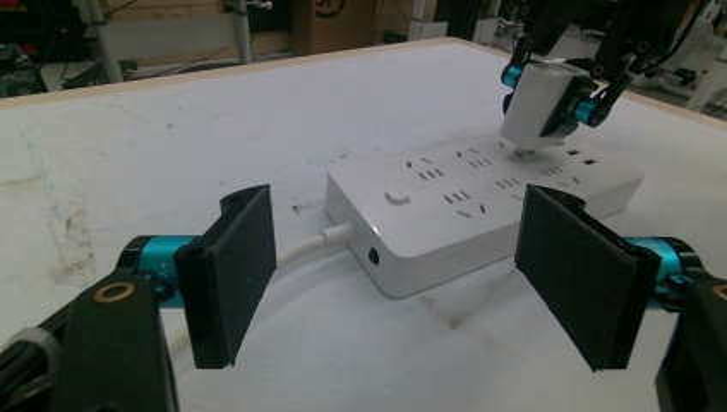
<question>camera to point (624, 199) distance pls</question>
<answer>Roughly 0.266 meters.</answer>
<question>Check which of point (247, 304) and point (330, 181) is farther from the camera.</question>
<answer>Point (330, 181).</answer>
<question>What depth would a depth sensor at the camera report for the charger located at (535, 107)?</question>
<answer>Roughly 0.234 meters.</answer>
<question>depth from camera for point (100, 64)</question>
<answer>Roughly 2.299 meters.</answer>
<question>Out of point (568, 351) and point (472, 177), which is closer in?</question>
<answer>Point (568, 351).</answer>
<question>what depth is point (57, 239) at</question>
<answer>Roughly 0.199 meters.</answer>
<question>Now find how far the charger located at (535, 107) is from point (247, 304).</question>
<answer>Roughly 0.218 meters.</answer>
